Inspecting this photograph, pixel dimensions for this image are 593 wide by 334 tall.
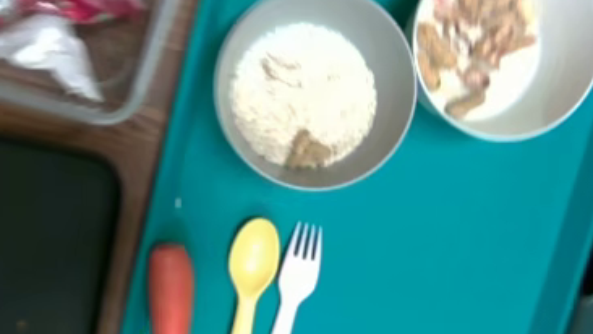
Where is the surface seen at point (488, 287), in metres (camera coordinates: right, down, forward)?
(0.136, 0.087, 0.400)

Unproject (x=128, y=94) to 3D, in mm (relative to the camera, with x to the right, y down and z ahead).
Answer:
(-111, -48, 338)

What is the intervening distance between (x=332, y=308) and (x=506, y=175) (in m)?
0.154

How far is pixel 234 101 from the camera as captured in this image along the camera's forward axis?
34.3cm

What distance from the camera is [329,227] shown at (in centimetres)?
37.4

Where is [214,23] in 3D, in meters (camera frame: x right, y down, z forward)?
(-0.055, -0.095, 0.349)

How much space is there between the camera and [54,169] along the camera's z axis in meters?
0.333

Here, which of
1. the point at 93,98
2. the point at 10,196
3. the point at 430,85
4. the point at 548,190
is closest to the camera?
the point at 93,98

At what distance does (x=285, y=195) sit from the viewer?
366 mm

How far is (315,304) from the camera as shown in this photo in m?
0.376

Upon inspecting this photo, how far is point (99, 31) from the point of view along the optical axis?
0.329 metres

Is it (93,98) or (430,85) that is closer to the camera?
(93,98)

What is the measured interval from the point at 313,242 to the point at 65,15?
217 millimetres

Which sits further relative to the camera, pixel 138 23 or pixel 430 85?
pixel 430 85

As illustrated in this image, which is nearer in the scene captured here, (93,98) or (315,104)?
(93,98)

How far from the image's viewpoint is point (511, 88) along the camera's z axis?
1.252ft

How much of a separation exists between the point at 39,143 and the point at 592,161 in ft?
1.253

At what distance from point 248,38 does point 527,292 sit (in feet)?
0.888

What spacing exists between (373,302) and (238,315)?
0.319 ft

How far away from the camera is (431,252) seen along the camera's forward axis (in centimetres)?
39.0

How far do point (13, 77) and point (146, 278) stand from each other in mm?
159

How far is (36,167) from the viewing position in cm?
33.1

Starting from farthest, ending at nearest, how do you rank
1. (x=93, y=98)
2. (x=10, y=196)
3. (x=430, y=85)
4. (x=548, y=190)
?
1. (x=548, y=190)
2. (x=430, y=85)
3. (x=10, y=196)
4. (x=93, y=98)
